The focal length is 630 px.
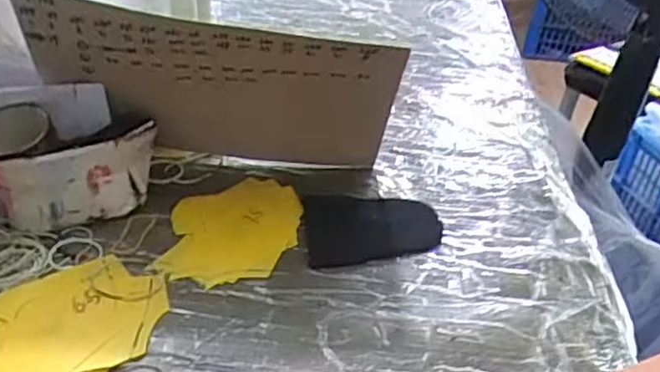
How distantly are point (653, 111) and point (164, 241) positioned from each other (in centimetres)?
93.2

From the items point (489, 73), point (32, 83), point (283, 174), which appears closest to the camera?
point (32, 83)

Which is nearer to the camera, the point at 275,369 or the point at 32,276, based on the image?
the point at 275,369

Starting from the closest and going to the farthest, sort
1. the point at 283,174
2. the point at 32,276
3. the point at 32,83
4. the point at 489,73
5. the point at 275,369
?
the point at 275,369, the point at 32,276, the point at 32,83, the point at 283,174, the point at 489,73

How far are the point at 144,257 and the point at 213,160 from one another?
0.483ft

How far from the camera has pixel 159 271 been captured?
514mm

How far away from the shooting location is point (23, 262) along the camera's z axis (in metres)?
0.507

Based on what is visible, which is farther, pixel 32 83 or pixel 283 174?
pixel 283 174

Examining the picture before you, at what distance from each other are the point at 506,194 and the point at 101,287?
0.385 m

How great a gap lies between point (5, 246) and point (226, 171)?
0.687 feet

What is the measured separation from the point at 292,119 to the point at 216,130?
0.079m

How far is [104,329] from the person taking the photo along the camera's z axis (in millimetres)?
452

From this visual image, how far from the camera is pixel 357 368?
1.454 feet

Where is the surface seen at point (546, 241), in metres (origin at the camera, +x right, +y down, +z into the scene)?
(0.197, 0.050, 0.568)

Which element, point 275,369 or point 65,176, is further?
point 65,176

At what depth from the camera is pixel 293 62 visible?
0.504 meters

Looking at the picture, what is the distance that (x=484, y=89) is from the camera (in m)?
0.808

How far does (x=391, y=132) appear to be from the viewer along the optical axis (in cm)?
71.3

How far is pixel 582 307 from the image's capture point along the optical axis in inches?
19.64

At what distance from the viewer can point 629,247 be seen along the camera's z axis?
0.916m

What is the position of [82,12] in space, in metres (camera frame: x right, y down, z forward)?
(-0.189, -0.132, 0.478)

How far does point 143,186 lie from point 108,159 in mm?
44

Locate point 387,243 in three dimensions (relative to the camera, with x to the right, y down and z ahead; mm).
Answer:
(51, 51, 554)
